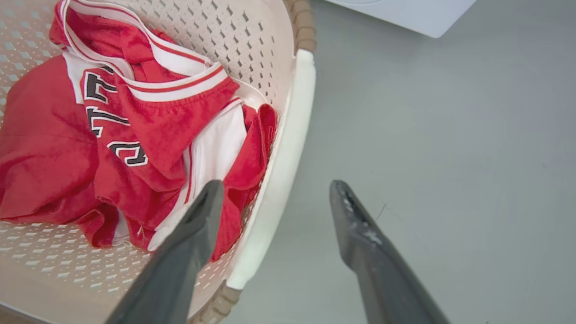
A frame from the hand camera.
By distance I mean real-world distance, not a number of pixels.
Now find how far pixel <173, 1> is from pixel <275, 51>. About 10.4 cm.
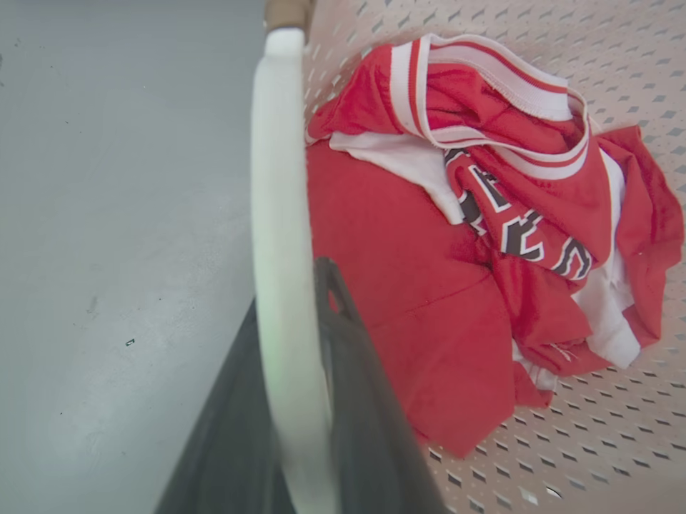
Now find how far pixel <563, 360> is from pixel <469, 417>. About 10.2 cm.
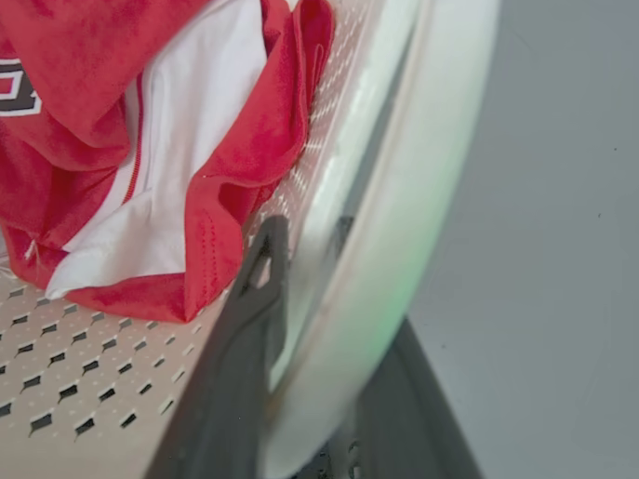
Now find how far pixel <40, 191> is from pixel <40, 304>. About 5.1 cm.
